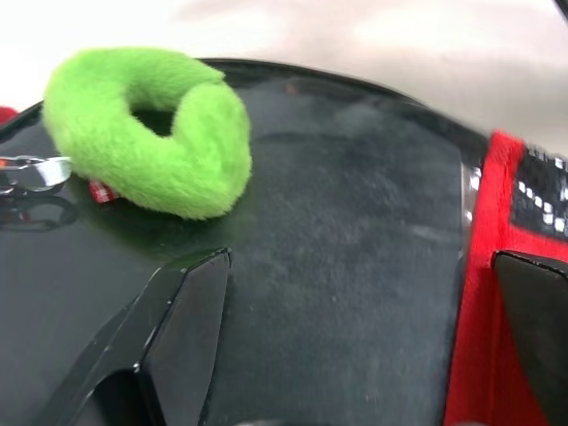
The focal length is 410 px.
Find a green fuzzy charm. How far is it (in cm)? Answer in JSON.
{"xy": [189, 174], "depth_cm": 11.3}
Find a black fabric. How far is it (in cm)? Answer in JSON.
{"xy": [343, 236], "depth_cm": 12.1}
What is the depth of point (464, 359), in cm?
9.5
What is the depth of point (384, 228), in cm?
12.3
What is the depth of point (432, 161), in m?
0.144
